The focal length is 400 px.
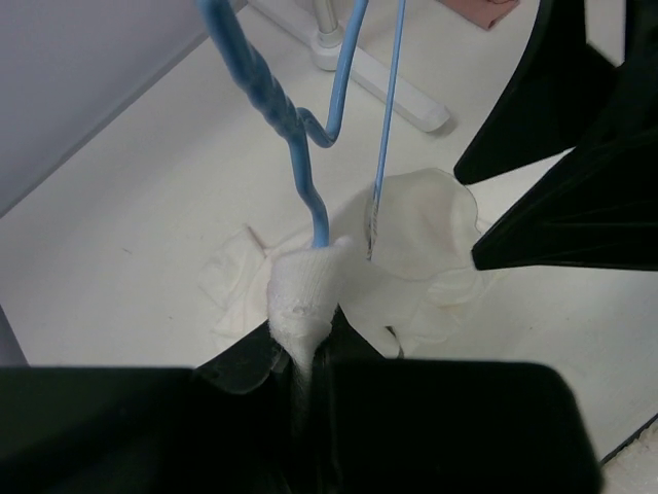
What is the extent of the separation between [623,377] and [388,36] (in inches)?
18.34

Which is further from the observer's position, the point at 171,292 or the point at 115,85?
the point at 115,85

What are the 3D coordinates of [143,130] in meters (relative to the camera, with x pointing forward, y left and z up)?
(0.569, 0.259, 0.175)

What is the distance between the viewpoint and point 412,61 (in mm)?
500

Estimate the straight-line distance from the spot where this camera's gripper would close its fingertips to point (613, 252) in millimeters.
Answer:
127

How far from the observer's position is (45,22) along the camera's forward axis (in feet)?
1.540

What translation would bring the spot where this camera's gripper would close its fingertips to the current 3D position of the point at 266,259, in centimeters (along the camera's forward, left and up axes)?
(32.8, 6.4, 0.9)

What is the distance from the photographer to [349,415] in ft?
0.104

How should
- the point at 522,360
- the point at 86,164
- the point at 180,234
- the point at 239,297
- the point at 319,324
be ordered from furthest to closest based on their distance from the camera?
the point at 86,164
the point at 180,234
the point at 239,297
the point at 522,360
the point at 319,324

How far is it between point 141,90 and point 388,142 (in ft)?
1.251

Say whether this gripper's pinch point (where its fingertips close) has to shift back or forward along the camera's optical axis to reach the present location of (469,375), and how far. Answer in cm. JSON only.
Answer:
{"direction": "back", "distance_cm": 11.6}

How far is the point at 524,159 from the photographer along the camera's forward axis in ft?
0.767

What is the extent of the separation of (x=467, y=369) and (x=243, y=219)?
481mm

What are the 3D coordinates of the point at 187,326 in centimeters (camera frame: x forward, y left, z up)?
(48.1, 16.5, -8.8)

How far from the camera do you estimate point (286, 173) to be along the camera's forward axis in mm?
502

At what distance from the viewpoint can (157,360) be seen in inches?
18.87

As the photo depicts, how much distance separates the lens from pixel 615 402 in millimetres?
368

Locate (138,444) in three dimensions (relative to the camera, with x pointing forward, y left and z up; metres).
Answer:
(0.030, 0.014, -0.015)

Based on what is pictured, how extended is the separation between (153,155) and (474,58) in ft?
1.433

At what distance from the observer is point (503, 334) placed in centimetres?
40.2

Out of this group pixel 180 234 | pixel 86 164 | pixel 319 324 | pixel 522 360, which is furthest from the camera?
pixel 86 164

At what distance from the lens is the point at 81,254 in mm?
541

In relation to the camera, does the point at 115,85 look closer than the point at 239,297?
No

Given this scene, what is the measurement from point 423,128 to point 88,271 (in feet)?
1.528

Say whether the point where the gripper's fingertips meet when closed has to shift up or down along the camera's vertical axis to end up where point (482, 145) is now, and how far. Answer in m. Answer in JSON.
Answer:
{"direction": "up", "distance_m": 0.079}

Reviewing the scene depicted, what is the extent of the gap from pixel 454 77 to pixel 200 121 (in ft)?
1.102

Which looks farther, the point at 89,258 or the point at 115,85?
the point at 115,85
